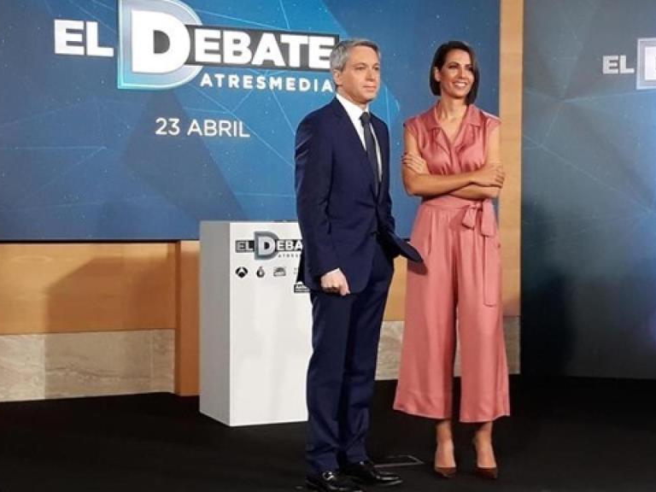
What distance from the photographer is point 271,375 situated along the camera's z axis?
5693mm

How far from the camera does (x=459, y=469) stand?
179 inches

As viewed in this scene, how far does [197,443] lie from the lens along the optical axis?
5.17 m

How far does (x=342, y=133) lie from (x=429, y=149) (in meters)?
0.45

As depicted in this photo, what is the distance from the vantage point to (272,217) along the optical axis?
6738 mm

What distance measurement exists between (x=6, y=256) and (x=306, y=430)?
1.97 m

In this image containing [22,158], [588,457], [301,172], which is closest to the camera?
[301,172]

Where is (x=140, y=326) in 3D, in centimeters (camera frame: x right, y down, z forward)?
(-106, 46, 660)

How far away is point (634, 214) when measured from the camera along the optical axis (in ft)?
23.3

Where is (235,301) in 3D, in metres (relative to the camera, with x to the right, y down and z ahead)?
(-0.45, 0.26, 5.61)

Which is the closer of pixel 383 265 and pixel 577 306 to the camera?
pixel 383 265

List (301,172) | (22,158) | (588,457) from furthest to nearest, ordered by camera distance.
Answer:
(22,158)
(588,457)
(301,172)

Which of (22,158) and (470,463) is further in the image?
(22,158)

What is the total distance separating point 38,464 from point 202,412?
136 cm

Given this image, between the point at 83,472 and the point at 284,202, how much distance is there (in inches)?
102

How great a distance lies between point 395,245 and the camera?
4.17 m

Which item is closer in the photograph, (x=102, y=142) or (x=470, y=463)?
(x=470, y=463)

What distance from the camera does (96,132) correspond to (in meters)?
6.35

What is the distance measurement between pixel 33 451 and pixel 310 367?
1517 mm

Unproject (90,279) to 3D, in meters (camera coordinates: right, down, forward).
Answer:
(-1.31, 0.19, 6.45)

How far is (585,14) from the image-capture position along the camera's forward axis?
712cm

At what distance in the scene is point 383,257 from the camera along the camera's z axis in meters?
4.21

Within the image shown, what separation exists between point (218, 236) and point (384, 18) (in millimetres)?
1960
